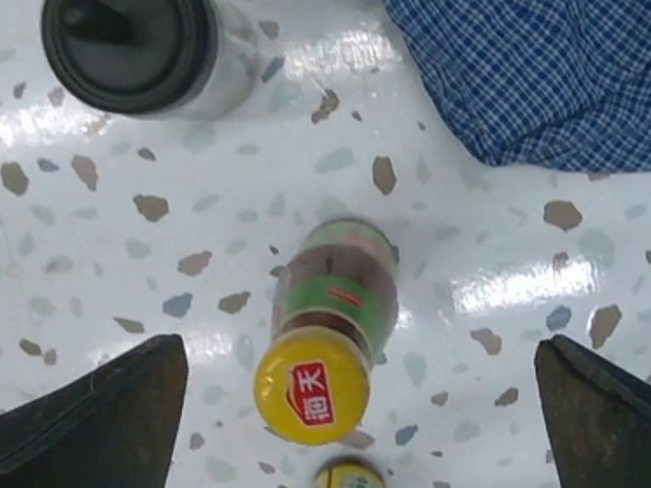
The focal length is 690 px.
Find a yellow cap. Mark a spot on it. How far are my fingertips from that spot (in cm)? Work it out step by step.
Where the fingertips would meet: at (357, 347), depth ≈ 14.9 cm
Yellow cap: at (312, 376), depth ≈ 19.2 cm
Forward = object depth - fingertip depth = 19.2 - 14.9 = 4.3 cm
Right of the fingertips ≈ -1.3 cm
Down from the fingertips ≈ 1.4 cm
Total distance = √(forward² + right² + down²) = √(4.3² + (-1.3)² + 1.4²) = 4.7 cm
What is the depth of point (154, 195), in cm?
37.7
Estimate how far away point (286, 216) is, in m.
0.38
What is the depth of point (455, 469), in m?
0.40
